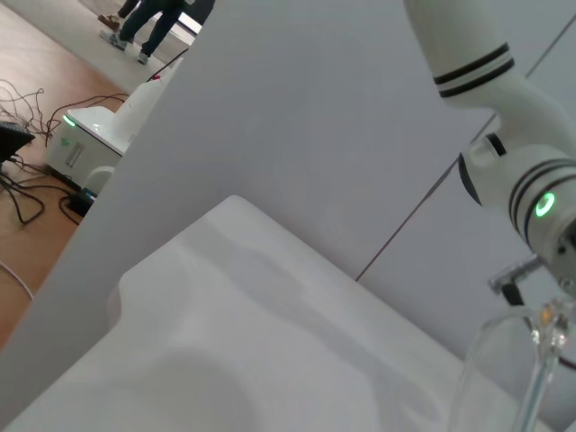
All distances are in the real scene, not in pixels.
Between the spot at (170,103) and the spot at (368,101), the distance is 27.8 cm.
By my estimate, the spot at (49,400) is 28.5 cm from the camera.
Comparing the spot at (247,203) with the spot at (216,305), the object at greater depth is the spot at (247,203).
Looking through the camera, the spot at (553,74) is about 69.9 cm away.
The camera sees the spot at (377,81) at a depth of 72.6 cm.
